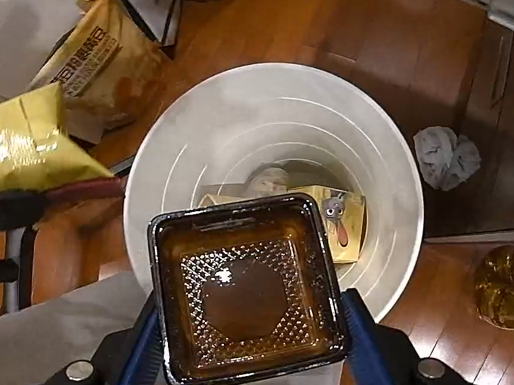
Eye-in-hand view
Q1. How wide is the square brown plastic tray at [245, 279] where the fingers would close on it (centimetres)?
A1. 5.4

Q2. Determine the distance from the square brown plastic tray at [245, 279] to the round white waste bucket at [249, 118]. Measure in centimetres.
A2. 31.6

